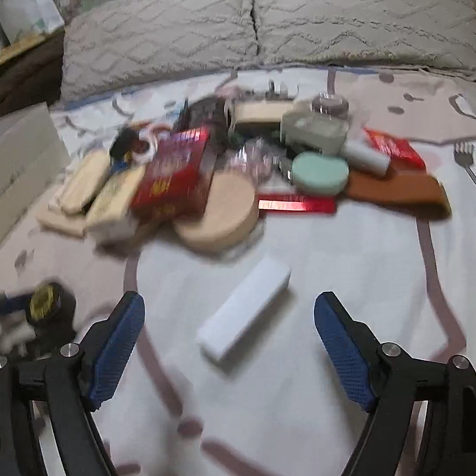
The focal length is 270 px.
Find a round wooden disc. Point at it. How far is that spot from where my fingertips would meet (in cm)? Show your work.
Where the fingertips would meet: pixel (232, 299), depth ≈ 12.9 cm
Round wooden disc: pixel (232, 212), depth ≈ 19.1 cm
Ahead = object depth - fingertip depth = 19.1 - 12.9 = 6.2 cm
Right of the fingertips ≈ 0.0 cm
Down from the fingertips ≈ -4.5 cm
Straight-line distance = √(ahead² + right² + down²) = √(6.2² + 0.0² + (-4.5)²) = 7.7 cm
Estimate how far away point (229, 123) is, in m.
0.26
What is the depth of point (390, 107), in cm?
30.6
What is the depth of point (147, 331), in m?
0.16
